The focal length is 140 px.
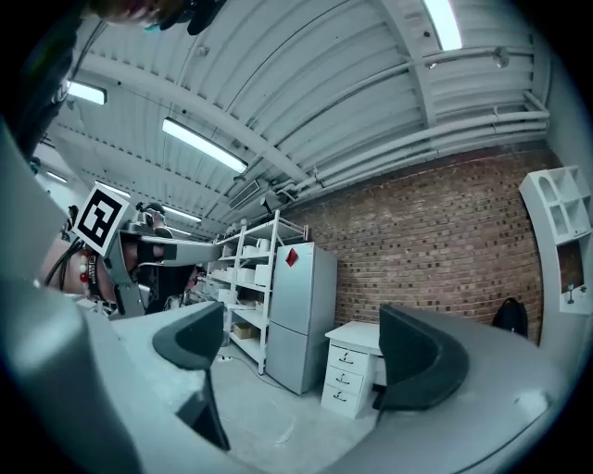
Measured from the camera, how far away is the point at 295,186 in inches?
79.77

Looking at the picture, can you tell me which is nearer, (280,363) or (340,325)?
(280,363)

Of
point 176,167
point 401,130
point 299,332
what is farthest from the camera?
point 176,167

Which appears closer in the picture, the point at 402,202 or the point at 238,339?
the point at 402,202

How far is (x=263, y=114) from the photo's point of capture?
1.318 m

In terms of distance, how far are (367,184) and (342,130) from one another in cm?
76.0

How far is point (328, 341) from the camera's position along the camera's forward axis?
4.196 feet

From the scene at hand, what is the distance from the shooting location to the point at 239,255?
218.0cm

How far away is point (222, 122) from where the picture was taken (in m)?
1.259

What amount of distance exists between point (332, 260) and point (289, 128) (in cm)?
168.1

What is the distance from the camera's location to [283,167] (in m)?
1.924

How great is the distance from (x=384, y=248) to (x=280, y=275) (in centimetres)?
115.3

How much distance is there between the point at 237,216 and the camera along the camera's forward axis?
3.756m

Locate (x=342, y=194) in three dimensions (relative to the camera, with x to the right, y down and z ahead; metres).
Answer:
(0.674, -0.586, 1.924)

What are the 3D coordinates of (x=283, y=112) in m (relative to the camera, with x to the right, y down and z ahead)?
(-0.141, -1.403, 1.296)

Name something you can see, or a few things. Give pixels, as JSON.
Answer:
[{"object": "brick wall", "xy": [435, 249]}]

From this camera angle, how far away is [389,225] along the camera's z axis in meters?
1.381

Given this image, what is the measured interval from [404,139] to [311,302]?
183.6 cm
